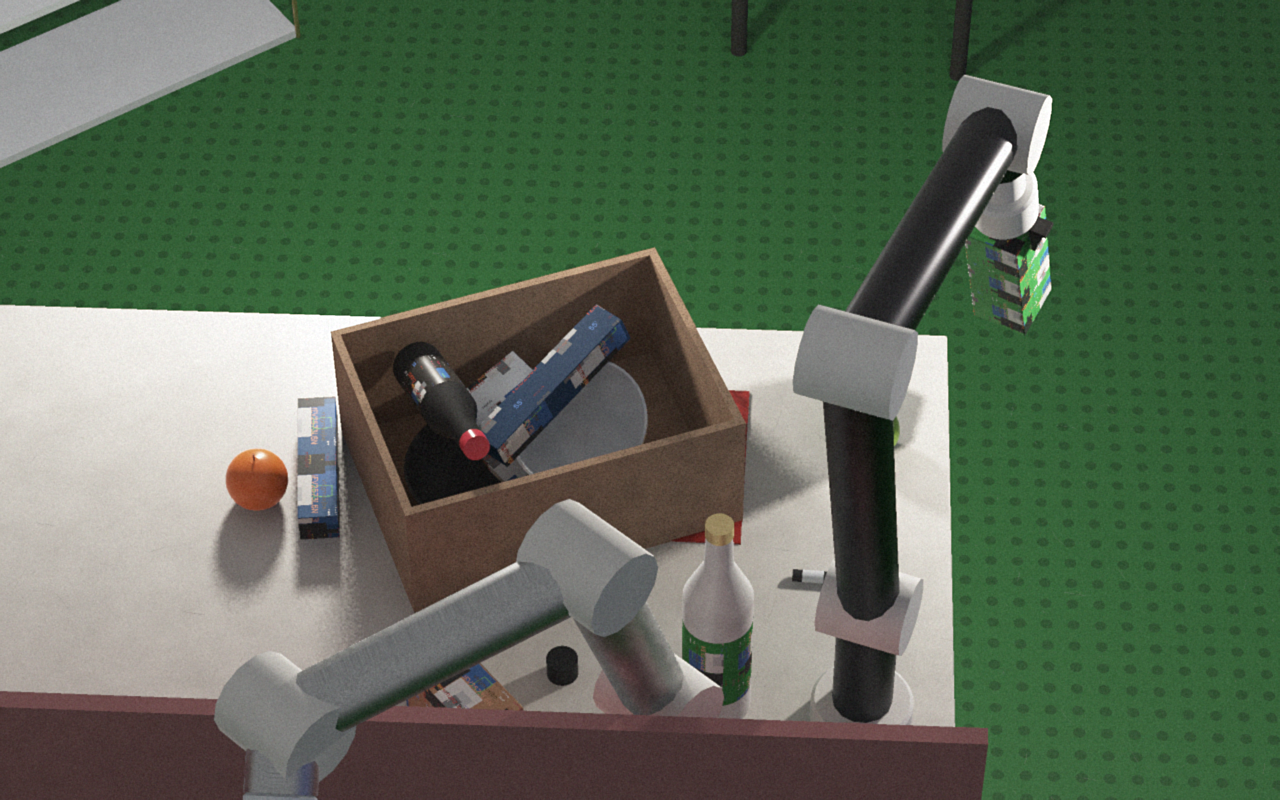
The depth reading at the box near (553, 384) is 3.6 m.
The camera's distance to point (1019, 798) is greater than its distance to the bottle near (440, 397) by 0.8 m.
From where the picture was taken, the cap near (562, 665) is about 3.5 m away.
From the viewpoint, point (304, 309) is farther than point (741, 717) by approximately 1.6 m.
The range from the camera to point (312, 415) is 3.7 m.
